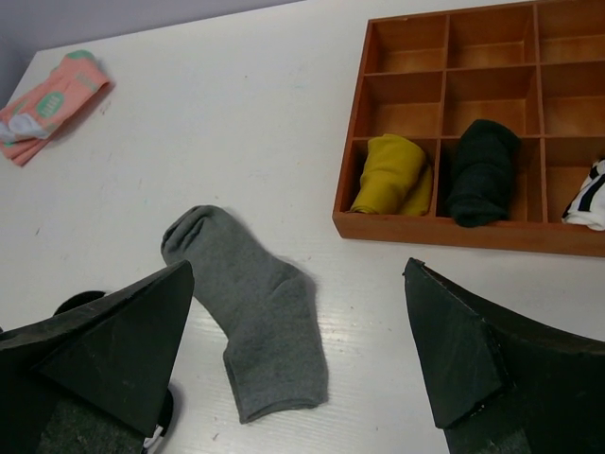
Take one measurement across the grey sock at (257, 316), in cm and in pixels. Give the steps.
Actual span ≈ 23.1 cm
Edge pixels: (206, 206), (301, 408)
Span in the image = √((301 - 206)² + (408 - 206)²) = 223 px
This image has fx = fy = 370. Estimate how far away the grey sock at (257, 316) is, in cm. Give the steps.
Distance from the camera = focal length × actual span / span in the image = 370 × 23.1 / 223 = 38.3 cm
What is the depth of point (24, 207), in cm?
54.1
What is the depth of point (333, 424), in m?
0.311
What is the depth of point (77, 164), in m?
0.549
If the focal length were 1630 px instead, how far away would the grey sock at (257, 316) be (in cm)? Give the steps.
Distance from the camera = focal length × actual span / span in the image = 1630 × 23.1 / 223 = 168.8 cm
